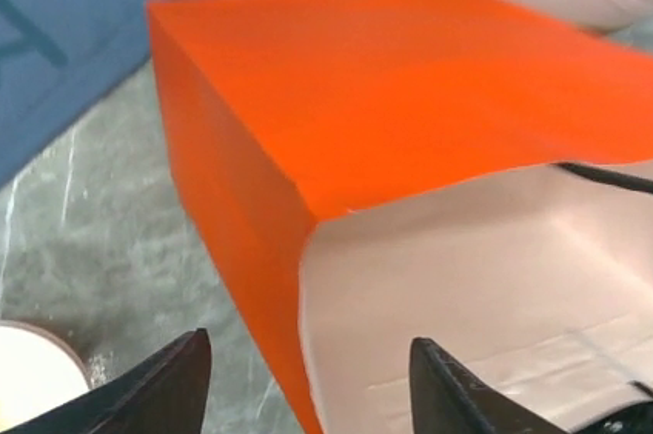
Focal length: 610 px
(1) Tool tip moves 3 centimeters along its heading. Still short of the orange bag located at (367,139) afterwards?
A. Yes
B. No
Solution: A
(2) In this picture, the orange bag is left of the gripper or right?
A. left
B. right
Solution: B
